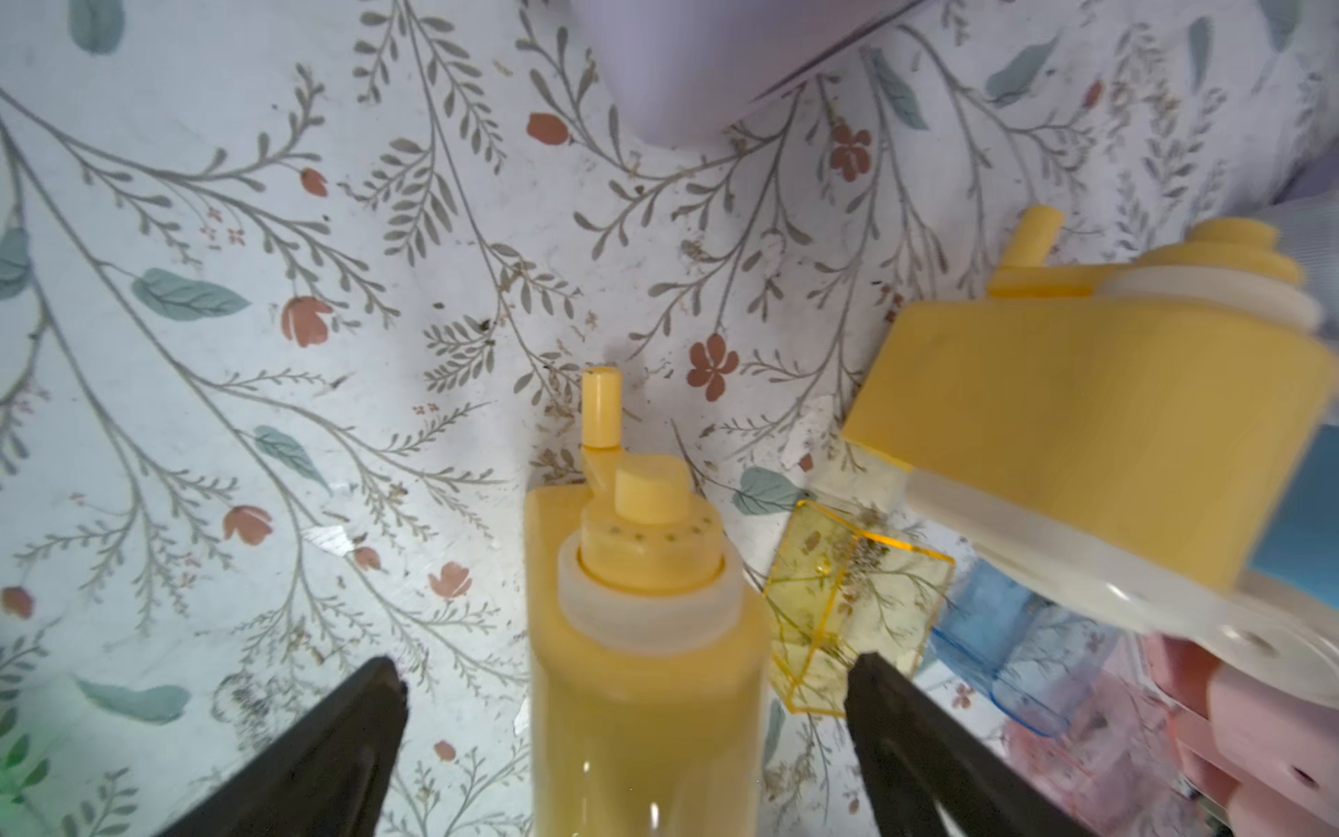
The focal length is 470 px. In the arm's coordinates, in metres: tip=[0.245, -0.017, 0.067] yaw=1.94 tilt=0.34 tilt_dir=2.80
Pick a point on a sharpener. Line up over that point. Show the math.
Sharpener: at (637, 653)
Spot straight below the gripper: (638, 678)
Offset right in the image ~ -0.004 m
Offset up in the image ~ 0.019 m
Image right, in the arm's axes = (cos(yaw), sin(yaw)) = (cos(1.94), sin(1.94)) = (-0.361, 0.933)
Image up, in the arm's axes = (-sin(yaw), cos(yaw)) = (-0.933, -0.361)
Move = offset right * image right + offset up * image up = -0.004 * (-0.361, 0.933) + 0.019 * (-0.933, -0.361) = (-0.016, -0.011) m
Goal = tip + move = (0.245, -0.017) + (-0.016, -0.011) = (0.229, -0.028) m
Length of the move = sqrt((-0.016)**2 + (-0.011)**2) = 0.019 m
Already lined up (within 0.02 m)? 0.019 < 0.02, so yes
